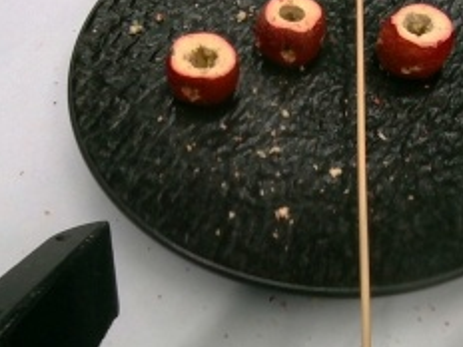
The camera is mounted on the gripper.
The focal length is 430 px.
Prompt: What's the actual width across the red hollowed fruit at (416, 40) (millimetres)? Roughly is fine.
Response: about 30 mm

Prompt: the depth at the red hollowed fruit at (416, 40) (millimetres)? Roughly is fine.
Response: about 174 mm

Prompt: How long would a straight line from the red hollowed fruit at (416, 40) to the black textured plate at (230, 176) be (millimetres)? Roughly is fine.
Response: about 94 mm

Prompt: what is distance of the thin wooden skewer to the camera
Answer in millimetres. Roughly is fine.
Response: about 153 mm

